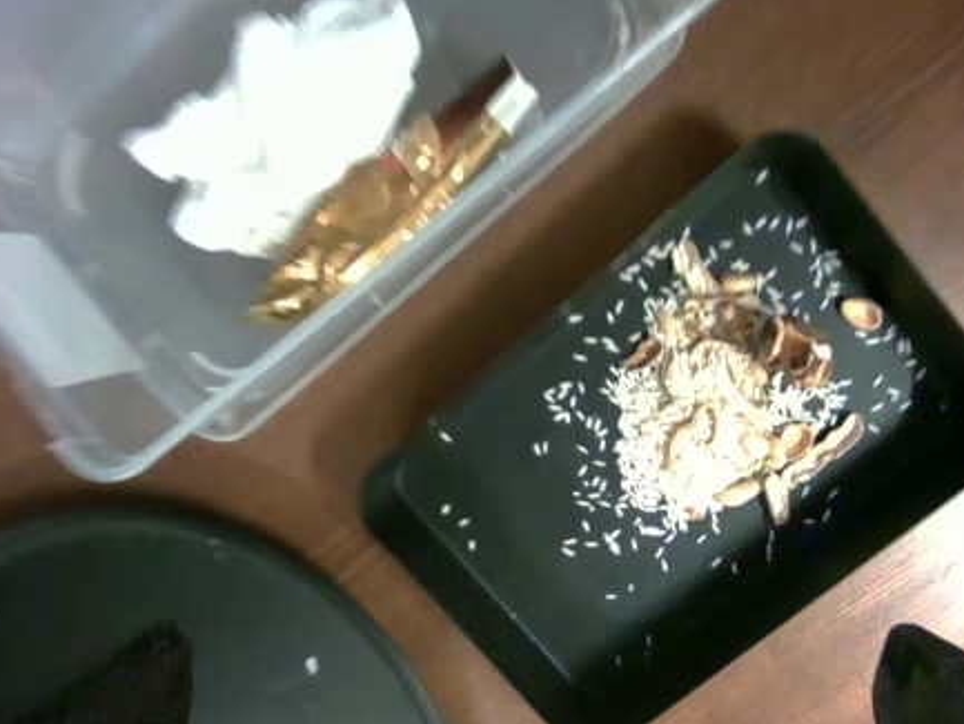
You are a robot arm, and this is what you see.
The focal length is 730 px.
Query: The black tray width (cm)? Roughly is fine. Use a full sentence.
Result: The width of the black tray is 19 cm.
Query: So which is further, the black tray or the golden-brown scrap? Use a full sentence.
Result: Between the black tray and the golden-brown scrap, the more distant from the lens is the black tray.
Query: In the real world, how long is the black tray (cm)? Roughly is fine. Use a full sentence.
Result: The estimate for the length of the black tray is 28 cm.
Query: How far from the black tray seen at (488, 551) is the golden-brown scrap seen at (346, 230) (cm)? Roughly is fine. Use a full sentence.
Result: The segment joining the golden-brown scrap and the black tray has a length of 18 cm.
